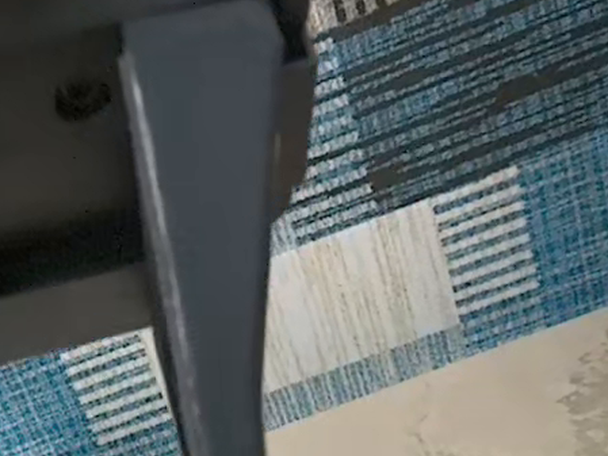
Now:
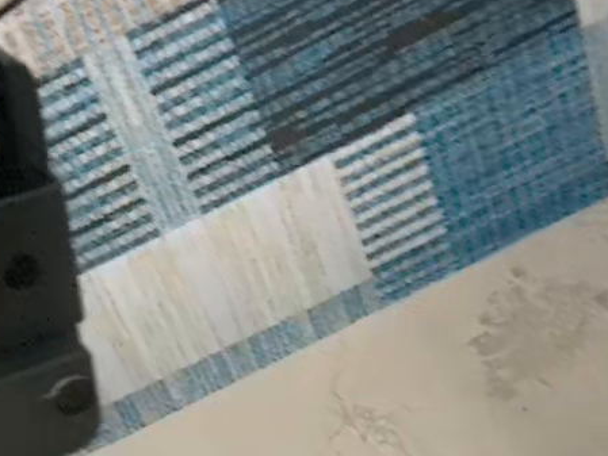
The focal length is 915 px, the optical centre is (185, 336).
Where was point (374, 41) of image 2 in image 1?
[484, 92]
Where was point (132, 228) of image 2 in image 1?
hidden
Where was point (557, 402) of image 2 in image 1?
out of view
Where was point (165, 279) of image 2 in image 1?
hidden
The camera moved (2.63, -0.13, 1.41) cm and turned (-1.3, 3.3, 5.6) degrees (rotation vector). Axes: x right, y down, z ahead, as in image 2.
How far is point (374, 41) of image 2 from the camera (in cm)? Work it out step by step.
Same point in image 1: (484, 92)
Lens distortion: small, but non-square pixels can throw off triangulation
Depth by eye: about 68.1 cm
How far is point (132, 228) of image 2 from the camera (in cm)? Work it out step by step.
Same point in image 1: hidden, so can't triangulate
Depth by eye: about 71.6 cm
